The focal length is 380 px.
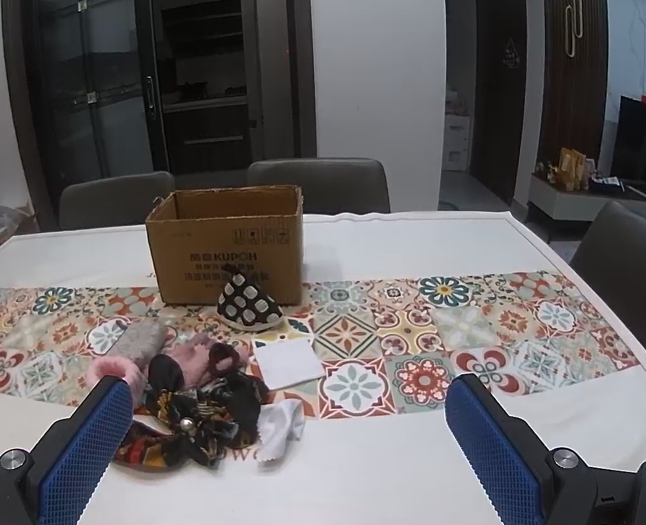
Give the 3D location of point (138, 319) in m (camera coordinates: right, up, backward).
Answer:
(-0.295, -0.091, -0.558)

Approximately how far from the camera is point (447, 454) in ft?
1.177

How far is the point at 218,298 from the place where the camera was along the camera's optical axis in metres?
0.582

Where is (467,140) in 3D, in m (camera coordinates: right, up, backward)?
(1.510, 1.247, -3.595)

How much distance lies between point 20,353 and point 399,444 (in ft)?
1.908

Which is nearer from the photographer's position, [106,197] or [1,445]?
[1,445]

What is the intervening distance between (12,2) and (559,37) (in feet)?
11.080

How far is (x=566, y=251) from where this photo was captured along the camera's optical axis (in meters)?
2.237

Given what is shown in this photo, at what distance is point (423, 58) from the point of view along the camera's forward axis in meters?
1.450

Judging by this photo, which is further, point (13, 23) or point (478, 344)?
point (13, 23)

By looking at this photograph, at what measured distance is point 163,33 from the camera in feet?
9.834

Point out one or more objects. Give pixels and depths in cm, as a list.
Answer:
- patterned runner (469, 335): 52.6 cm
- white square card (289, 363): 47.8 cm
- small white cloth (281, 424): 37.0 cm

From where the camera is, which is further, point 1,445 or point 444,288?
point 444,288

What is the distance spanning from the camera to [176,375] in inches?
16.34

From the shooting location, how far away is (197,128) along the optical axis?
335.4 cm

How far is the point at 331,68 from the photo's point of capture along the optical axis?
1.463 meters

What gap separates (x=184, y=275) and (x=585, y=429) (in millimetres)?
610

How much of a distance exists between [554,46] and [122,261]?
9.465 ft
